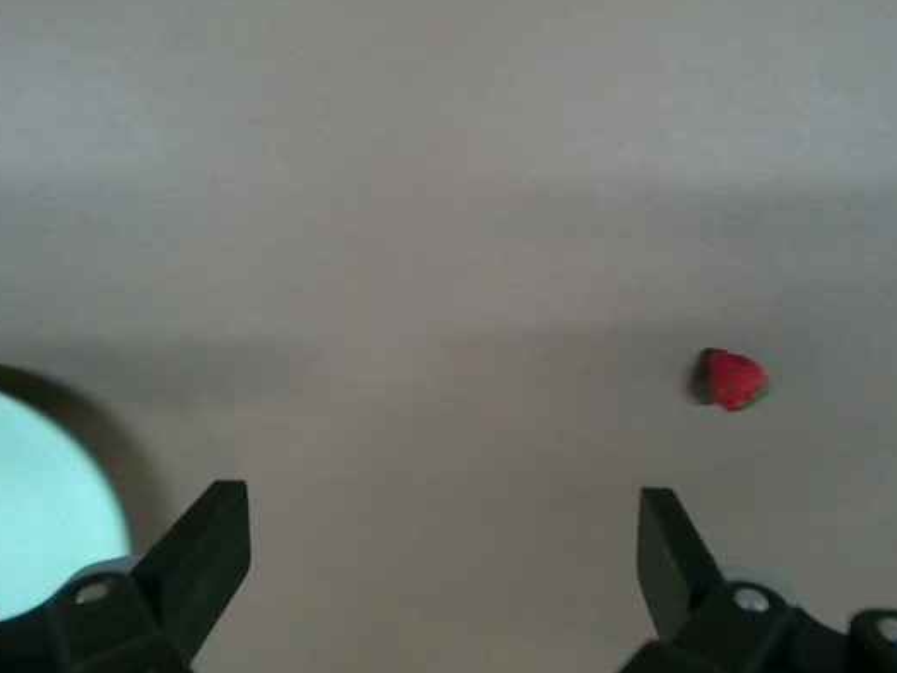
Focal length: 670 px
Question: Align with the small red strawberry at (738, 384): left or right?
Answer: right

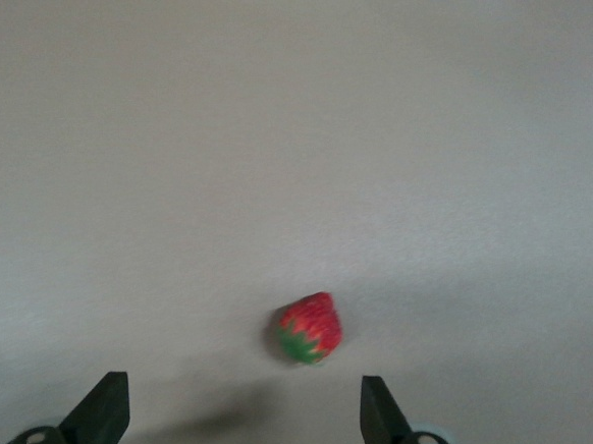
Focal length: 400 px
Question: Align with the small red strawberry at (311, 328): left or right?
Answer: right

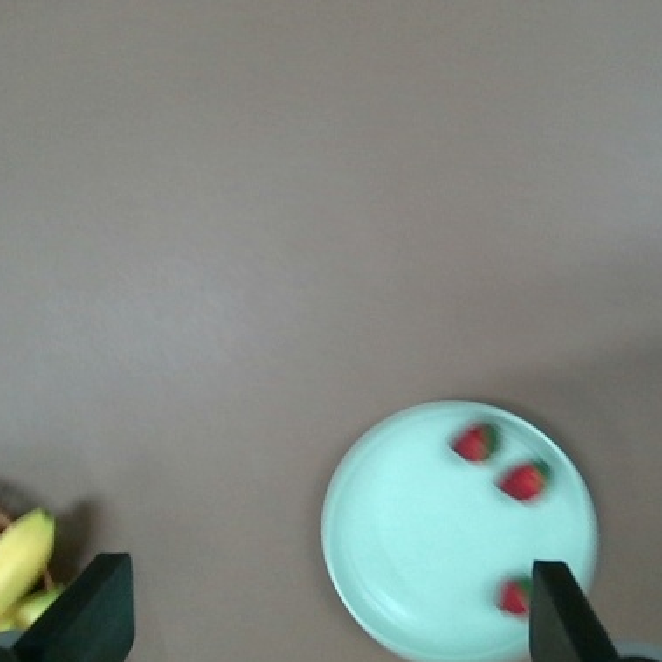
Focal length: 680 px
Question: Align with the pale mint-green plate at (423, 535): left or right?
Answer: right

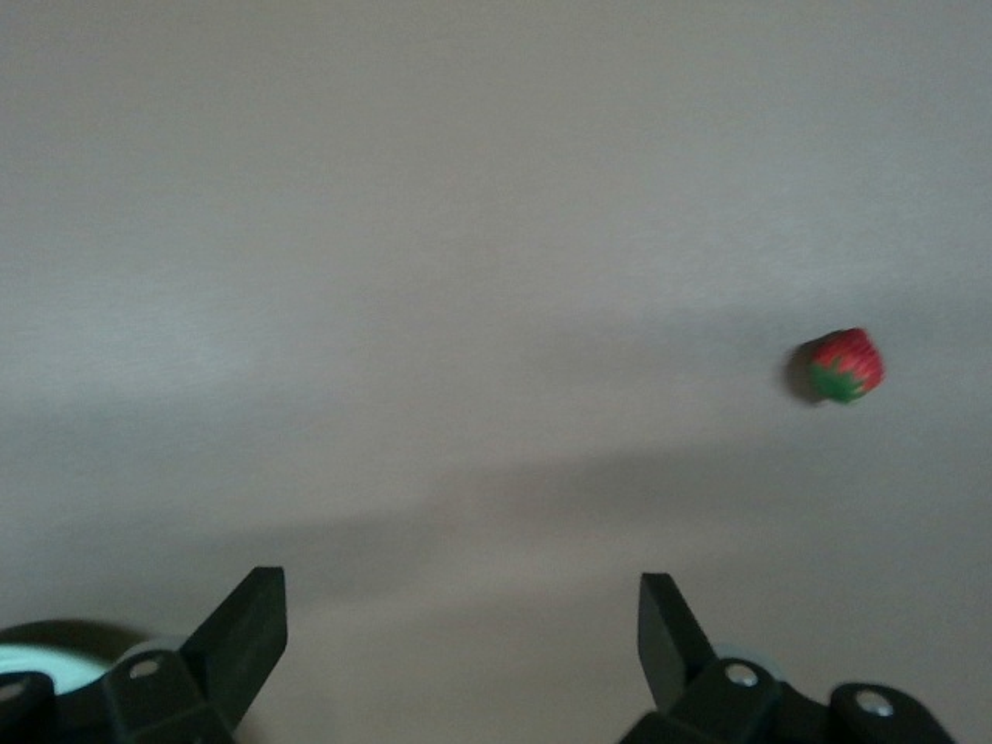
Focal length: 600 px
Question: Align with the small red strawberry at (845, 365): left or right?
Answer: right

